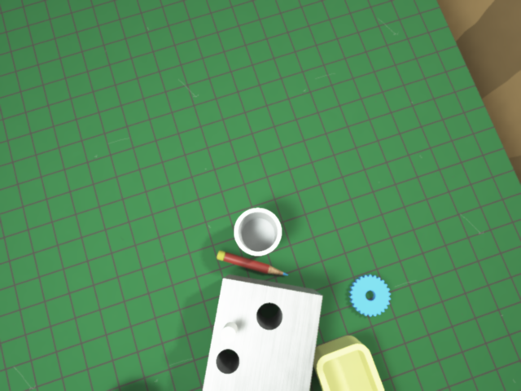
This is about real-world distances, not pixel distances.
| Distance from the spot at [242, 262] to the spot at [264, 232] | 0.046 meters |
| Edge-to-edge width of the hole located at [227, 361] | 0.024 meters |
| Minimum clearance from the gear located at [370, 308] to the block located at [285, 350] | 0.044 meters |
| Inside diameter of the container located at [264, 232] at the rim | 0.044 meters |
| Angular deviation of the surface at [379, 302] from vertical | 90° |
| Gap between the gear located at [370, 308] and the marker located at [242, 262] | 0.078 meters |
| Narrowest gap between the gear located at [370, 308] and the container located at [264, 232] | 0.105 meters |
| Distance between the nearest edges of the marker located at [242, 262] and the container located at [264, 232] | 0.007 meters |
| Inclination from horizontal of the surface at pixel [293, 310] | 0° |
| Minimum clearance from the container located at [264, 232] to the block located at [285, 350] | 0.029 meters |
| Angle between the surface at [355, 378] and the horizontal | 0° |
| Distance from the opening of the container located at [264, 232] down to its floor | 0.060 meters |
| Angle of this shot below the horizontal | 81° |
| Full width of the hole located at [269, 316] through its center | 0.028 meters |
